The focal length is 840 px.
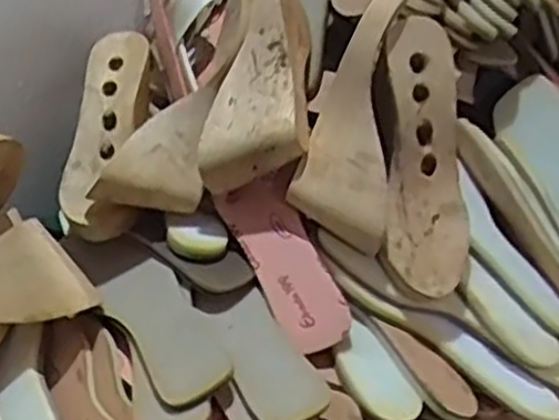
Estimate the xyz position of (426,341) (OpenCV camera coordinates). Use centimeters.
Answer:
(12.0, 10.8, 69.8)

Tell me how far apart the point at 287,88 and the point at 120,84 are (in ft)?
0.617

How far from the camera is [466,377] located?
27.10 inches

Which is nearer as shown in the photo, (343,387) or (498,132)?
(343,387)

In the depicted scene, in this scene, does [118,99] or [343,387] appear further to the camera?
[118,99]

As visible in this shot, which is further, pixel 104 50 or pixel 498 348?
pixel 104 50

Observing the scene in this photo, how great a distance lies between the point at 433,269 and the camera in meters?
0.692

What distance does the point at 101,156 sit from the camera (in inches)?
30.06

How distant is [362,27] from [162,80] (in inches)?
8.66

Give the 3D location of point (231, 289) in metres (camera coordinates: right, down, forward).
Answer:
(-0.039, 0.064, 0.677)

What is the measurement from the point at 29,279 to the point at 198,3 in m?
0.287

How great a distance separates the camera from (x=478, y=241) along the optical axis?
0.728 m

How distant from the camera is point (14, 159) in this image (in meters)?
0.683

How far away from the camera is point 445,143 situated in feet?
2.350

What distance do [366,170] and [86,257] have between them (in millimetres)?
245

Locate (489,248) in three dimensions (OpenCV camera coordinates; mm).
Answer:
(179, 33, 732)

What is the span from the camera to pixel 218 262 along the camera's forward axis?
0.687m

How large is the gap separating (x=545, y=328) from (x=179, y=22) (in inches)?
16.60

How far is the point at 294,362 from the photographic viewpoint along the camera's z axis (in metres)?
0.649

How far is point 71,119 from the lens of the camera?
2.548 ft

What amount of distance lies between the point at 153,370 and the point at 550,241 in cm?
35.9
